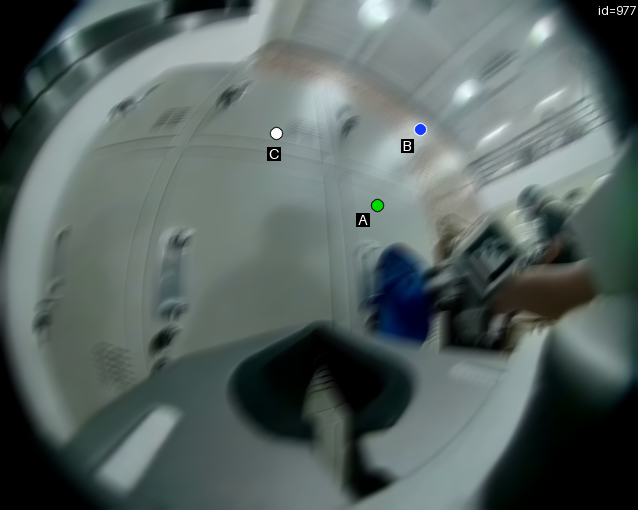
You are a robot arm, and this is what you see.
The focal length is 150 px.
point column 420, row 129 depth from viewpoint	229.4 cm
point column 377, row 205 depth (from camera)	29.7 cm
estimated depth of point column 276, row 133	24.6 cm
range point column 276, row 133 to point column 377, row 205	25.2 cm
